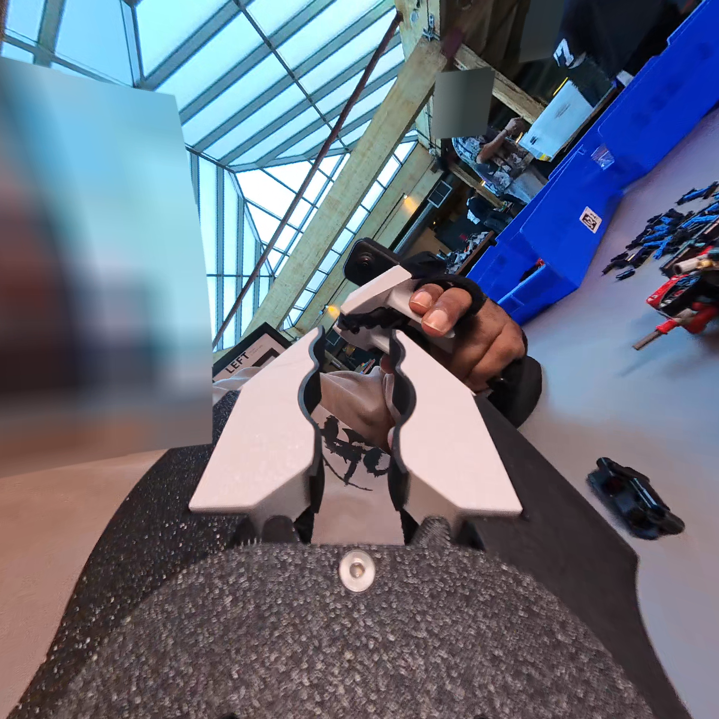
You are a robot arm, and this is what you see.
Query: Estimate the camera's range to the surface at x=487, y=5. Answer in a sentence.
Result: The depth of the surface at x=487, y=5 is 163.6 in.
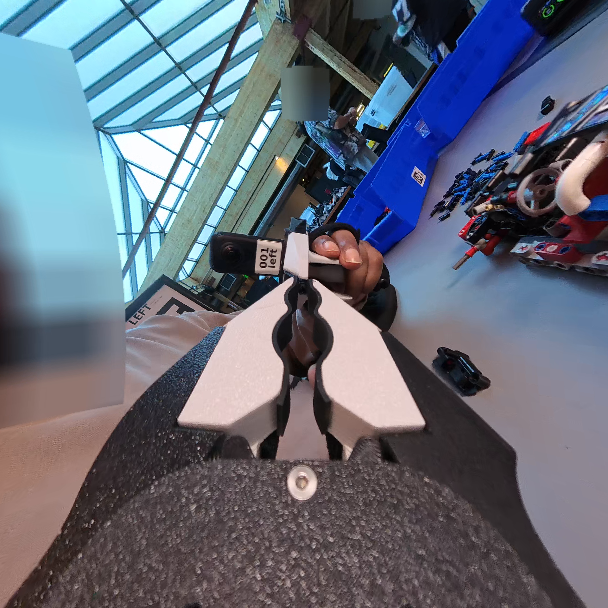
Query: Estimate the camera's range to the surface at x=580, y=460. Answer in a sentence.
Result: The depth of the surface at x=580, y=460 is 4.0 in.
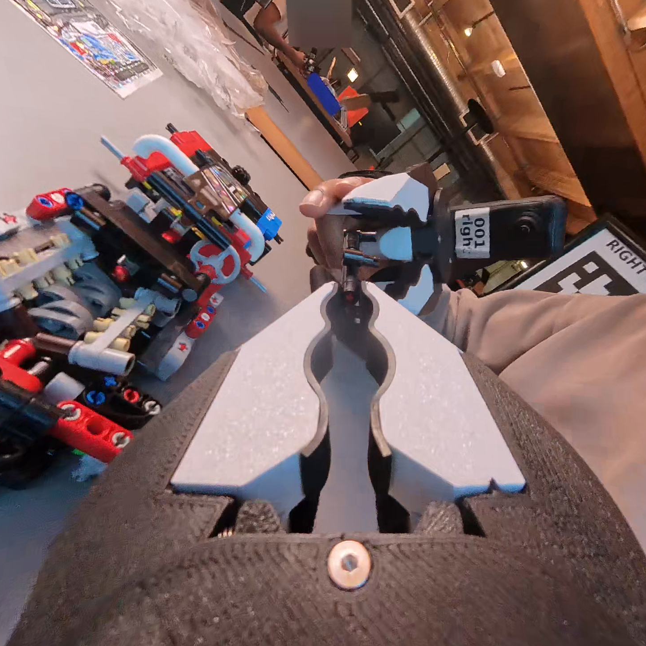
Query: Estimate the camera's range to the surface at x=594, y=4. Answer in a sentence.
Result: The depth of the surface at x=594, y=4 is 110.8 in.
